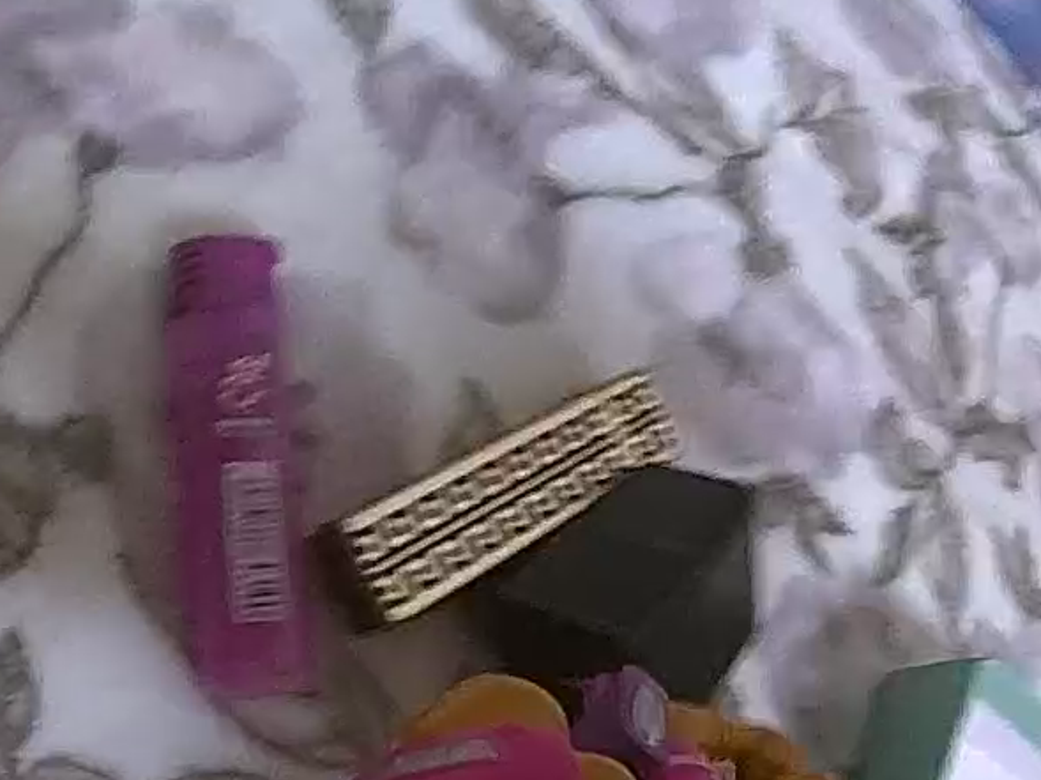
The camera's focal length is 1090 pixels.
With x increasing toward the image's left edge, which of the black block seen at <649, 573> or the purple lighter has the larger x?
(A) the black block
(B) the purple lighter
(B)
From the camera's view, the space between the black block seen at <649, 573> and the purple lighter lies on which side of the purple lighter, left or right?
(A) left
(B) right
(B)
